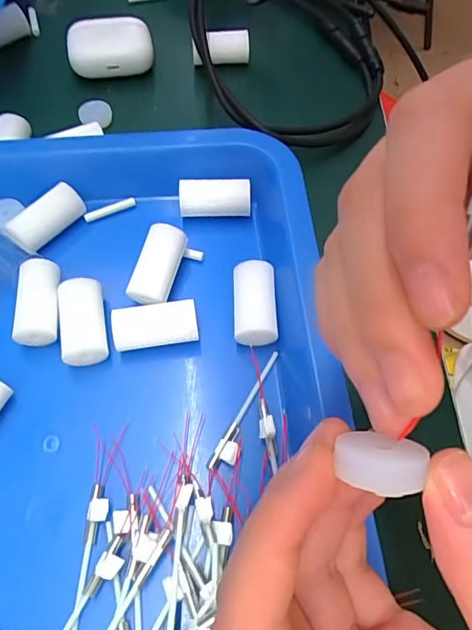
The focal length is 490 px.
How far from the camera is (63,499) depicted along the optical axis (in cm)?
21.1

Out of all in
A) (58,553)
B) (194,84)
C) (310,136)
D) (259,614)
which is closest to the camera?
(259,614)

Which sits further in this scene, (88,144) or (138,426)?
(88,144)

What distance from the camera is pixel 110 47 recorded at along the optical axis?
1.081 feet

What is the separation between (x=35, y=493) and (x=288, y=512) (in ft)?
0.50

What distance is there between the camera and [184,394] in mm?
232

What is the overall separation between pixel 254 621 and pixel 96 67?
34.4 cm

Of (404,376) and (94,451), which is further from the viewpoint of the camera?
(94,451)

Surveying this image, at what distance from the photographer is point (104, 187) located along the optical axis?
284 mm

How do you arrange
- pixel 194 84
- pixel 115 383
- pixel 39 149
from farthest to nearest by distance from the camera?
pixel 194 84 > pixel 39 149 > pixel 115 383

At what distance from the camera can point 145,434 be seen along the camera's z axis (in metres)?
0.22

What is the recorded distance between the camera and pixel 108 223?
28.4 cm

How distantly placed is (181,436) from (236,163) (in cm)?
15.3

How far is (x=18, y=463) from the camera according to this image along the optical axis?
217mm

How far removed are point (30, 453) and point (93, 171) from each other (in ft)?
0.51

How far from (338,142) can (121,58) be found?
0.16 meters

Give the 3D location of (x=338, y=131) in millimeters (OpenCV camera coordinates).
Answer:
(65, -117, 311)

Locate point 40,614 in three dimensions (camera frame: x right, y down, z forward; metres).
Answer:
(-0.076, 0.116, 0.189)

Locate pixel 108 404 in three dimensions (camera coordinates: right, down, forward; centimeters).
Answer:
(-6.0, 4.2, 22.8)

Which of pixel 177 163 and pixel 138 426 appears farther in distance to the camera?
pixel 177 163

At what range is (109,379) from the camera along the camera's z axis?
9.23 inches

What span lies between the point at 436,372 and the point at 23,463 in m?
0.19

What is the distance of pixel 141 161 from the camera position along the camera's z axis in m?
0.28
